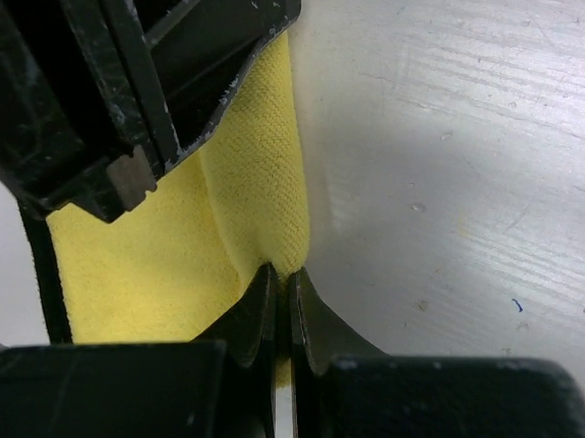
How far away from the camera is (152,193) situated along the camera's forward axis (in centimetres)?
16.2

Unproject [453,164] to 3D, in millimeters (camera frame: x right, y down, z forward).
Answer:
(53, -18, 132)

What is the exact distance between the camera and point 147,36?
68mm

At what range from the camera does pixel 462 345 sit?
0.466 feet

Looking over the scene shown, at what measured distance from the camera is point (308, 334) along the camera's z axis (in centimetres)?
8.5

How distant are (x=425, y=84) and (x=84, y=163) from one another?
107 millimetres

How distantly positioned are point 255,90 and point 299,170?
0.030 m

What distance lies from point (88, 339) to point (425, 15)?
0.630 ft

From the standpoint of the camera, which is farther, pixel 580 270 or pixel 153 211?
pixel 153 211

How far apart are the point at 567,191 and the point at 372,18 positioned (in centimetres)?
8.2

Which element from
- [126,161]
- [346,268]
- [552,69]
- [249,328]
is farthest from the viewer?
[346,268]

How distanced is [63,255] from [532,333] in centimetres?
19.1

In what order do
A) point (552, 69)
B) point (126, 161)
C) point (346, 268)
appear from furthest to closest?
point (346, 268), point (552, 69), point (126, 161)

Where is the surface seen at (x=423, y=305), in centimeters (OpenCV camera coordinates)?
(4.7, 3.1, 14.4)

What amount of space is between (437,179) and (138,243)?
12.1 cm

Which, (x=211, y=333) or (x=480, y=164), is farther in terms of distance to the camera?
(x=480, y=164)

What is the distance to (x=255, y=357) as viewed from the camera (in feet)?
0.228

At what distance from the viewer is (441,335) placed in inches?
5.66

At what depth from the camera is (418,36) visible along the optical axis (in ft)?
0.419

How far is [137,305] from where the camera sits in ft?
0.576

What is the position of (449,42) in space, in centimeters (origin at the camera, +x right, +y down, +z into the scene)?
(4.9, -5.5, 12.5)

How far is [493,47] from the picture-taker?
0.400ft

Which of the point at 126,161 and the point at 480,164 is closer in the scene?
the point at 126,161
